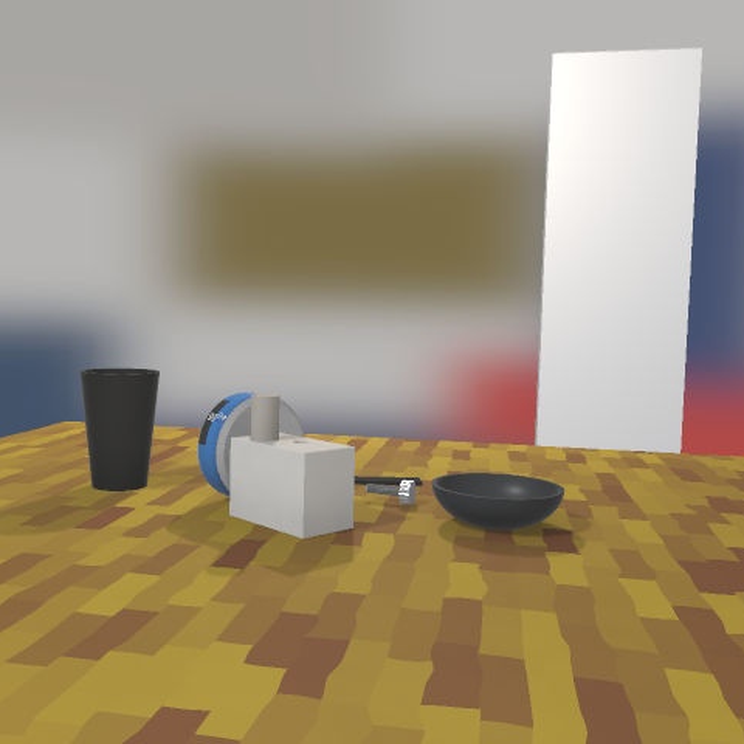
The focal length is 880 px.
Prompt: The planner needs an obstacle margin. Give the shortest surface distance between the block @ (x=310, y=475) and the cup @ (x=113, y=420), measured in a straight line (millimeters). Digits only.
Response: 111

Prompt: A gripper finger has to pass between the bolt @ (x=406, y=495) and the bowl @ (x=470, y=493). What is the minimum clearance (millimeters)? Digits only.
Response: 29

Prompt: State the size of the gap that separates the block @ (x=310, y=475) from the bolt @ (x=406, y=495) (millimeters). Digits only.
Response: 70

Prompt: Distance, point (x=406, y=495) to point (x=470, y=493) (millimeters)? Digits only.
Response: 49

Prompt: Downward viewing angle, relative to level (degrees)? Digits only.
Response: 4

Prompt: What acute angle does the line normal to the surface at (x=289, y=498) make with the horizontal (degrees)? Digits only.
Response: 0

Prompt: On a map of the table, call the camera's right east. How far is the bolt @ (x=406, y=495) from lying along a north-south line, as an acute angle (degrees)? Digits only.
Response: 70

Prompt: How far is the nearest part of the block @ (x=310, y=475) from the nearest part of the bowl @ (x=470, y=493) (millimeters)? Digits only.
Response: 61

